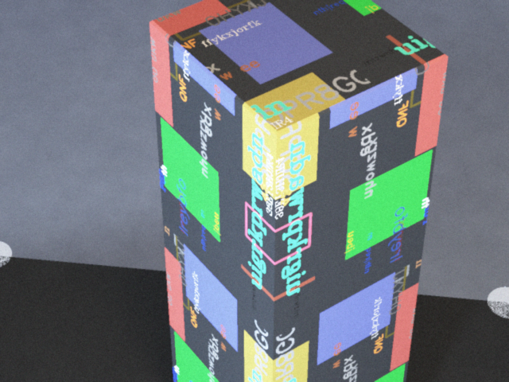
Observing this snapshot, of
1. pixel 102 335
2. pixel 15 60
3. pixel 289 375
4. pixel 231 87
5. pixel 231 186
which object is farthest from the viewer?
pixel 15 60

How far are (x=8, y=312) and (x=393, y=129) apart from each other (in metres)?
0.26

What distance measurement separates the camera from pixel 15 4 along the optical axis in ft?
8.76

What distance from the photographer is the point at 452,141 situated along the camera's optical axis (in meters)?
2.34

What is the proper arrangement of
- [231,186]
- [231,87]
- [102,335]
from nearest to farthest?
[231,87] < [231,186] < [102,335]

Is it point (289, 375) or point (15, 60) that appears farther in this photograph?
point (15, 60)

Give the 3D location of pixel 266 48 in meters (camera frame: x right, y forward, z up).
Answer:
(0.004, 0.393, 0.045)

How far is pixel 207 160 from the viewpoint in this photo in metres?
0.41

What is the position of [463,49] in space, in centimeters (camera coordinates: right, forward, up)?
(42.4, 255.1, 28.7)

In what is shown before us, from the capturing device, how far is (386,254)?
43.6cm

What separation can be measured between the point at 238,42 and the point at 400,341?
0.15 metres

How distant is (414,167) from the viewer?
41.5cm

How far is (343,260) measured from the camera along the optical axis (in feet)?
1.38

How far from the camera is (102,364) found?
0.56 metres

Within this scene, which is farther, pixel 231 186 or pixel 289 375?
pixel 289 375

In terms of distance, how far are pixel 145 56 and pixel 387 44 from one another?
85.27 inches

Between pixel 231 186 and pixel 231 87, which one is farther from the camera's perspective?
pixel 231 186

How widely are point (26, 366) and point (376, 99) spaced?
0.25 meters

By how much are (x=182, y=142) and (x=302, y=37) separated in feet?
0.18

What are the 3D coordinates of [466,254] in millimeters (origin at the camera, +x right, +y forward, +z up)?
(358, 2124, -107)

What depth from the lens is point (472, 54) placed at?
8.330 feet

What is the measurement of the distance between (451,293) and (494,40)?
2.364ft

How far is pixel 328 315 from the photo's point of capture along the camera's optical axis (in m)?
0.44
